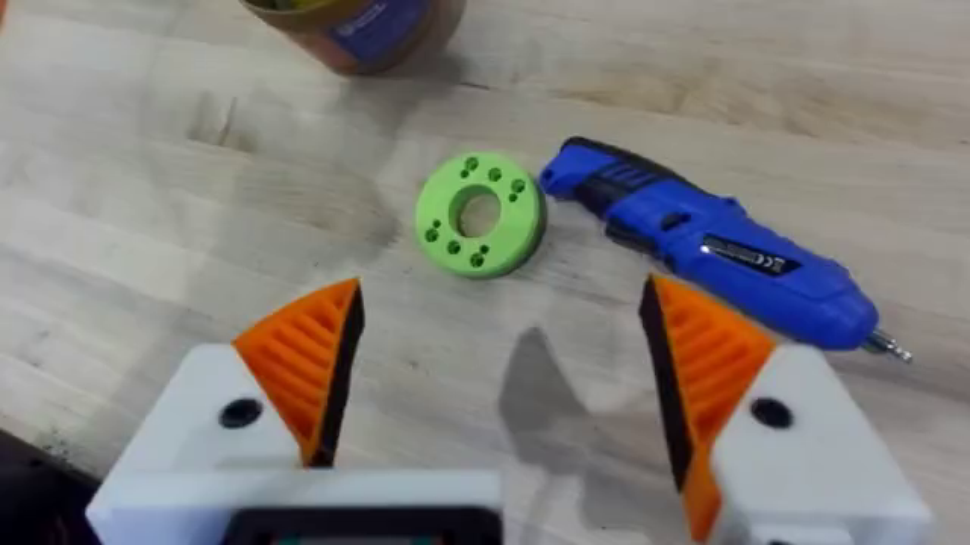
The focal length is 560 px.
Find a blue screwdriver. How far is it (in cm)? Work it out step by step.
Location: (688, 226)
Edge pixels: (558, 155), (897, 343)
Apparent size = √((897 - 558)² + (343 - 155)²) = 388 px
Actual size ≈ 22.4 cm
Depth = focal length · actual size / apparent size = 560 · 22.4 / 388 = 32.3 cm
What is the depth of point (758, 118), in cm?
36.0
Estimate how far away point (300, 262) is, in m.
0.433
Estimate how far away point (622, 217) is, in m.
0.339
